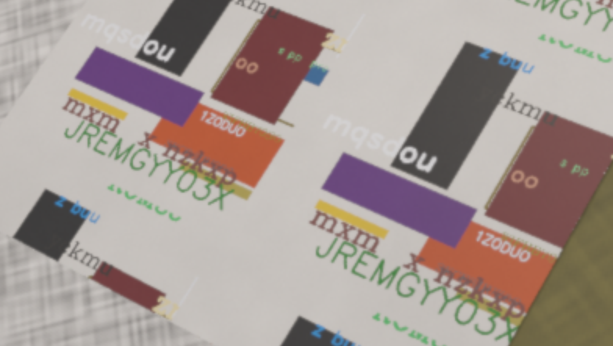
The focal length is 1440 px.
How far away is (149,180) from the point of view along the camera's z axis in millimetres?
503

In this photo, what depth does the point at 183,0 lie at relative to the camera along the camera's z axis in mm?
535

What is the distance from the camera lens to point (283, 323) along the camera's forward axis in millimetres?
464

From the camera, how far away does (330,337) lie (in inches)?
17.99

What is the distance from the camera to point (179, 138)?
0.507m

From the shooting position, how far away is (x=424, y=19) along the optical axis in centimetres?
50.3

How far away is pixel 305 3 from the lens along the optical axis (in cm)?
51.9
